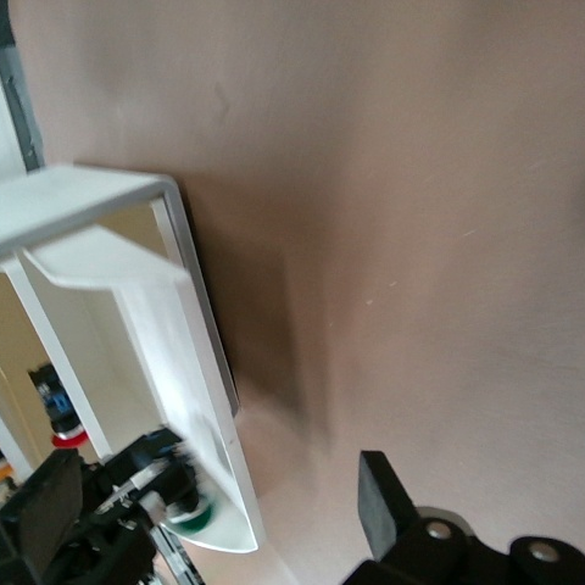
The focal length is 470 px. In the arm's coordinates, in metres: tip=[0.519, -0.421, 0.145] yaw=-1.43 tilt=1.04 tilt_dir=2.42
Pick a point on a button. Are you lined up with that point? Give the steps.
Button: at (191, 518)
Spot straight below the gripper: (462, 303)
Offset right in the image ≈ -0.114 m
Offset up in the image ≈ -0.262 m
Image right, in the arm's axes = (cos(yaw), sin(yaw)) = (cos(-1.43), sin(-1.43)) = (0.140, -0.990)
Image up, in the arm's axes = (-sin(yaw), cos(yaw)) = (0.990, 0.140)
Move = offset right × image right + offset up × image up = -0.114 × (0.140, -0.990) + (-0.262) × (0.990, 0.140) = (-0.275, 0.076) m
New position = tip + move = (0.519, -0.421) + (-0.275, 0.076) = (0.244, -0.345) m
Distance to move = √((-0.275)² + 0.076²) = 0.285 m
Lined up (within 0.02 m)? 0.285 ≥ 0.02, so no
